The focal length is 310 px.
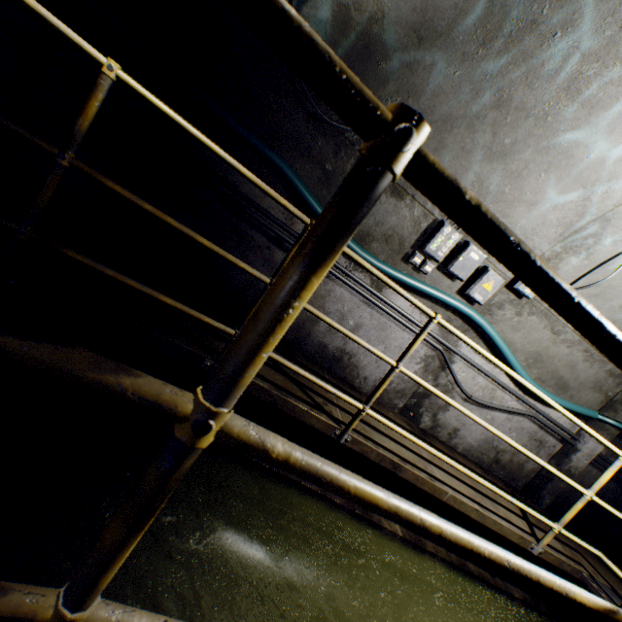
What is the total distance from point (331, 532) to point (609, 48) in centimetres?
454

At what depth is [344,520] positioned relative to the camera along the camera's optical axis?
3.03m

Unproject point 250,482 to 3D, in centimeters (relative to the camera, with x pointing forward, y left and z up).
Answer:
(272, 53, -150)

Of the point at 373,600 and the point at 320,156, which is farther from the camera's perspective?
the point at 320,156

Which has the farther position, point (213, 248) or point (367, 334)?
point (367, 334)

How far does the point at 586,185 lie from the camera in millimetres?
3125

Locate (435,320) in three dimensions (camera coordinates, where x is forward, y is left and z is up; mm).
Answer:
(2484, -998, -74)

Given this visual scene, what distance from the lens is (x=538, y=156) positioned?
3.09m

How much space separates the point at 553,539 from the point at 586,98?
4623 millimetres

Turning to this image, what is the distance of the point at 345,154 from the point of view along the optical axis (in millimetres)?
3301

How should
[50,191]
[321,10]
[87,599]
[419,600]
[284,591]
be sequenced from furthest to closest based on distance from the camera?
[419,600]
[321,10]
[284,591]
[50,191]
[87,599]

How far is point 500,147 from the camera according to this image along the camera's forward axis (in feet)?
10.2

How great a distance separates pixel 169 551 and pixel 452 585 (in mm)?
2974

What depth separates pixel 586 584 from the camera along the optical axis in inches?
129

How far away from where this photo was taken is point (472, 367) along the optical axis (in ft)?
13.8

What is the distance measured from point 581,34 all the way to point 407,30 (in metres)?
1.30

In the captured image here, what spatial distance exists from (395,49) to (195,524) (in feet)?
13.8

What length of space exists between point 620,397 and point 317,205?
16.4 feet

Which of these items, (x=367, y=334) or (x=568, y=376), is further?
(x=568, y=376)

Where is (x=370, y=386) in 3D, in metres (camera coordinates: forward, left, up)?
(4.16, -0.80, -1.01)

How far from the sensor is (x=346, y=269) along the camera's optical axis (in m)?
3.63

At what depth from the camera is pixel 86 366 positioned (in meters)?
0.42

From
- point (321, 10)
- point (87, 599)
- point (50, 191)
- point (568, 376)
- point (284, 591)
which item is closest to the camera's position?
point (87, 599)
